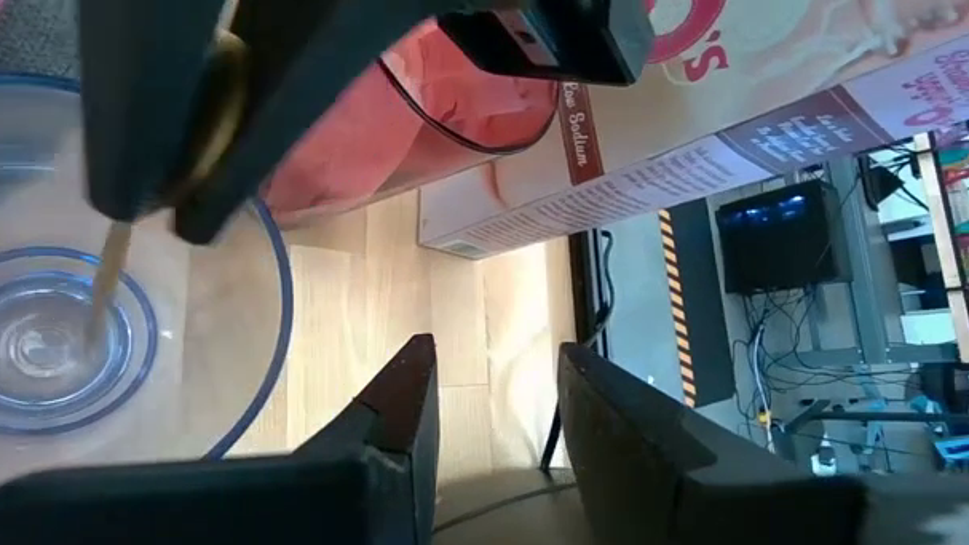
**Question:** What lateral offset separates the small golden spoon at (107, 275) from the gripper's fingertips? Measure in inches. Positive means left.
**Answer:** +6.3

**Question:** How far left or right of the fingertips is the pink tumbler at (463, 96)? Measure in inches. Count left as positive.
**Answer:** +0.4

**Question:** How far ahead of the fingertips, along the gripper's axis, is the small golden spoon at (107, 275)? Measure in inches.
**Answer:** 4.4

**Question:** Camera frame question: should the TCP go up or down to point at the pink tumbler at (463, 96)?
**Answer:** up

